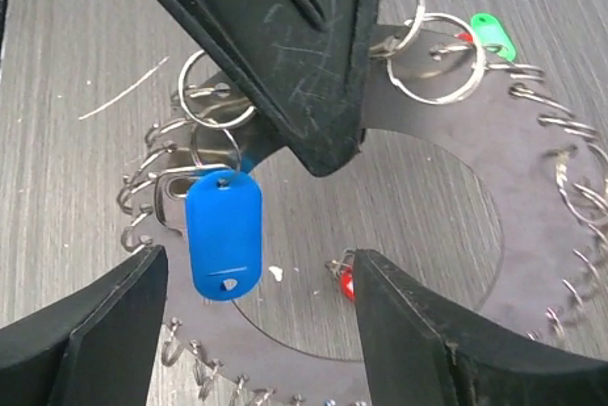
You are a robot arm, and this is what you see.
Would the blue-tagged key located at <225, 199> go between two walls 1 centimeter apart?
no
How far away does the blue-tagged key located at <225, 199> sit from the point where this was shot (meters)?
0.136 meters
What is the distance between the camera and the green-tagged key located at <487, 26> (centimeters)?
39.1 centimeters
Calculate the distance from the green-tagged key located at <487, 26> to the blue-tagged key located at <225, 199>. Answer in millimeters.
339 millimeters
